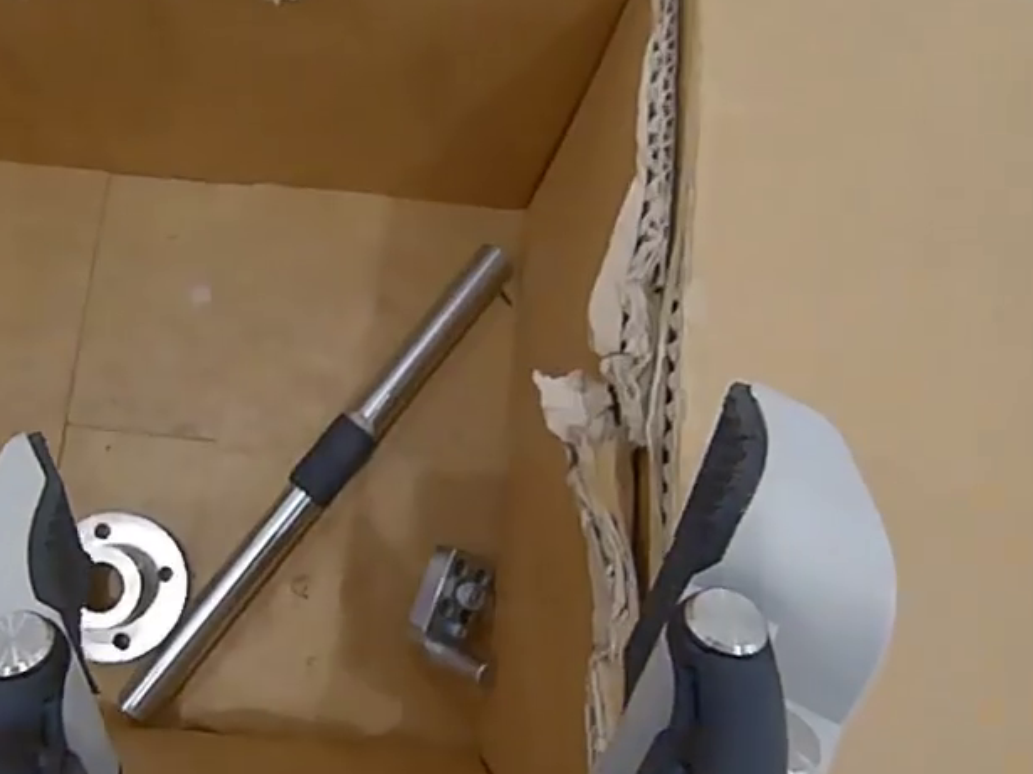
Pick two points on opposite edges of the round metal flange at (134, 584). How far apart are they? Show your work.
Real size ≈ 5.5 cm
Edge pixels: (133, 512), (137, 660)
Size in the image = √((137 − 133)² + (660 − 512)²) = 148 px
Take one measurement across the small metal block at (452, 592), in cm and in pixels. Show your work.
Real size ≈ 4.5 cm
Edge pixels: (447, 666), (456, 549)
Size in the image = √((456 − 447)² + (666 − 549)²) = 117 px
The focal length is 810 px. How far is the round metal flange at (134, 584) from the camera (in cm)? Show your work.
Distance = focal length × real size ÷ size in the image = 810 × 5.5 ÷ 148 = 30.1 cm
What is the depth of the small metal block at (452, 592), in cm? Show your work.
Distance = focal length × real size ÷ size in the image = 810 × 4.5 ÷ 117 = 31.2 cm
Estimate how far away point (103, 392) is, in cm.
32.3
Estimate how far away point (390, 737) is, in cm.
30.2
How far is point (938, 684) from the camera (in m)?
0.161
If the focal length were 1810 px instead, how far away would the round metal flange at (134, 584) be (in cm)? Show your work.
Distance = focal length × real size ÷ size in the image = 1810 × 5.5 ÷ 148 = 67.3 cm
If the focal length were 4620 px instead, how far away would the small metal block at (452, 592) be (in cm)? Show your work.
Distance = focal length × real size ÷ size in the image = 4620 × 4.5 ÷ 117 = 177.7 cm
